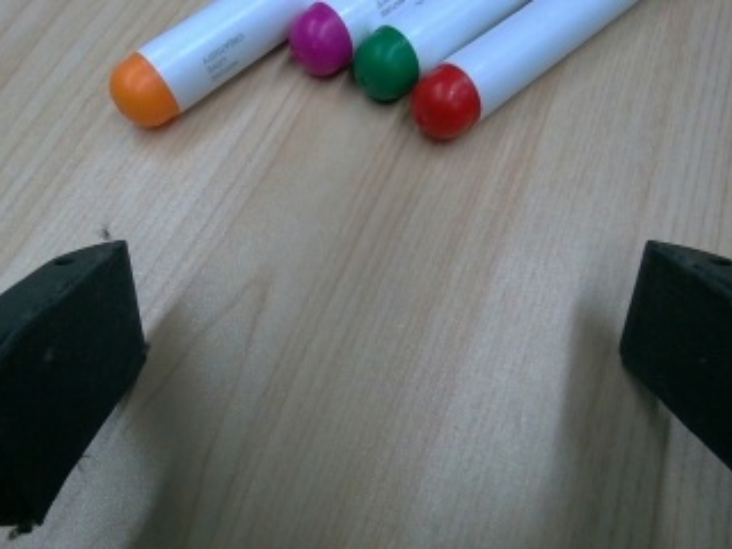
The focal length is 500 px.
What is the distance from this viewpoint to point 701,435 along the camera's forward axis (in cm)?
7.1

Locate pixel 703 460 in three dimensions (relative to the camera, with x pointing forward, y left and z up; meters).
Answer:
(0.091, -0.060, -0.033)

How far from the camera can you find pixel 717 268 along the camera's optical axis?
7.0 cm

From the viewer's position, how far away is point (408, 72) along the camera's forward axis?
108 mm

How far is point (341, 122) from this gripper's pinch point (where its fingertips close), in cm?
3.9

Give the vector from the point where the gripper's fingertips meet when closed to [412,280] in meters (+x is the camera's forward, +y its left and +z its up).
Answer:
(-0.011, -0.004, 0.001)

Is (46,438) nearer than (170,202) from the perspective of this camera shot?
Yes

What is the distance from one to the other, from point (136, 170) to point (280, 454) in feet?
0.226

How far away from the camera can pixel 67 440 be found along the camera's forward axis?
59mm

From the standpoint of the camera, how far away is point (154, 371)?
91 millimetres

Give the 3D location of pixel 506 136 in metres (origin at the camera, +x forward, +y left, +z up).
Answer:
(0.116, -0.032, 0.032)

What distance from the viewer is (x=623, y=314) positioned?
0.331 feet

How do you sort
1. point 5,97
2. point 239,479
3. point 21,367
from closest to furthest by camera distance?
point 21,367
point 239,479
point 5,97

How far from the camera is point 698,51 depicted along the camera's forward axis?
0.424 ft

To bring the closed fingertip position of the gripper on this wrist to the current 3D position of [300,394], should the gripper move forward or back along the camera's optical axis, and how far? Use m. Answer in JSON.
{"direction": "back", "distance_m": 0.020}

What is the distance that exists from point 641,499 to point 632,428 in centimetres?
1.2

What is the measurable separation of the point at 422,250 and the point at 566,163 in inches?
1.60

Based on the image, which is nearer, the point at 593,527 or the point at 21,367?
the point at 21,367

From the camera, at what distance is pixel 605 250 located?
10.6 centimetres

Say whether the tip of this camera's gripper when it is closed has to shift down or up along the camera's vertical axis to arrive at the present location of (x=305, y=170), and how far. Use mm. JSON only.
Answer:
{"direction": "up", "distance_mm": 25}

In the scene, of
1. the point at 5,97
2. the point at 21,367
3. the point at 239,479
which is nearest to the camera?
the point at 21,367

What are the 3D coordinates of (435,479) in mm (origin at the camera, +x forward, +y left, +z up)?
(87, -12, -36)

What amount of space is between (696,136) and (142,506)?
0.462 ft

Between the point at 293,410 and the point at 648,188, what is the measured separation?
91mm

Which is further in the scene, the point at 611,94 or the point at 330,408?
the point at 611,94

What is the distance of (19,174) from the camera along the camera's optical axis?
10.6cm

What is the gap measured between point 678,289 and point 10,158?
13.3cm
